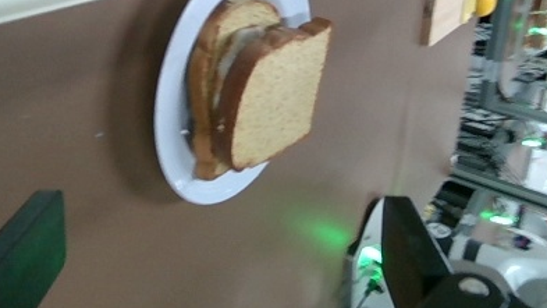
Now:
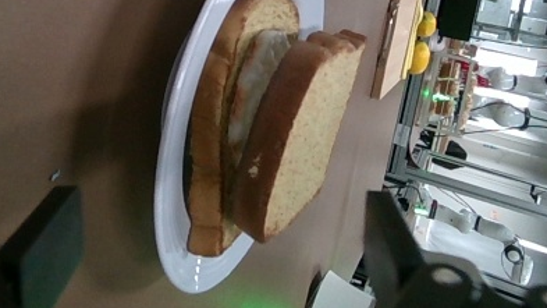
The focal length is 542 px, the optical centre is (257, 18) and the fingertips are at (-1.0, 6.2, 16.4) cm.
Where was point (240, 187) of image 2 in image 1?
[217, 138]
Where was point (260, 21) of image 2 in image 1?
[236, 24]
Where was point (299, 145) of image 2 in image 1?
[256, 109]
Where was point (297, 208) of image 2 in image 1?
[274, 149]
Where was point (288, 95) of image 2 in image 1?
[238, 80]
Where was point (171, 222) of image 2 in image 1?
[175, 161]
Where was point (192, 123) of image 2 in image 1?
[190, 97]
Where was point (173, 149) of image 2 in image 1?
[168, 118]
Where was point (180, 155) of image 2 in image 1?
[175, 120]
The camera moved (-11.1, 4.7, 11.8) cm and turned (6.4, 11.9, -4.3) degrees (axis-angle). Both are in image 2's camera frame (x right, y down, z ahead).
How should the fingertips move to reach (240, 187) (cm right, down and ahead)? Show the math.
Same point in image 1: (217, 138)
Lens distortion: small
Without the rotation = (217, 138) rotated by (-6.4, -11.9, 4.3) degrees = (85, 202)
Disparity in x = 85 − 240 = -155 px
Pixels from centre = 85 − 257 = -172 px
Depth = (focal length × move right − pixels from centre × move ahead) / disparity = (542 × (-11.1) − (-172) × 11.8) / (-155) = (-6016.2 − (-2029.6)) / (-155) = -3986.6 / (-155) = 25.7 cm
Right of the camera = (x − centre x) × depth / focal length = (240 − 257) × 25.7 / 542 = -0.8 cm
Down from the camera = (y − centre y) × depth / focal length = (187 − 18) × 25.7 / 542 = 8.0 cm
From the fingertips = (right, down, depth) − fingertips = (-0.8, 8.0, 25.7) − (-1.0, 6.2, 16.4) = (0.2, 1.8, 9.3) cm
Would closing now pinch that exact spot? no
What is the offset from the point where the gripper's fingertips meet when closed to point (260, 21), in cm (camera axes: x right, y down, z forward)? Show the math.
Same point in image 1: (236, 24)
Lens distortion: small
Without the rotation = (236, 24) rotated by (-6.4, -11.9, 4.3) degrees = (117, 80)
Disparity in x = 117 − 260 = -143 px
Pixels from centre = 117 − 257 = -140 px
Depth = (focal length × move right − pixels from centre × move ahead) / disparity = (542 × (-11.1) − (-140) × 11.8) / (-143) = (-6016.2 − (-1652)) / (-143) = -4364.2 / (-143) = 30.5 cm
Right of the camera = (x − centre x) × depth / focal length = (260 − 257) × 30.5 / 542 = 0.2 cm
Down from the camera = (y − centre y) × depth / focal length = (21 − 18) × 30.5 / 542 = 0.2 cm
From the fingertips = (right, down, depth) − fingertips = (0.2, 0.2, 30.5) − (-1.0, 6.2, 16.4) = (1.2, -6.0, 14.1) cm
Would closing now pinch that exact spot? no
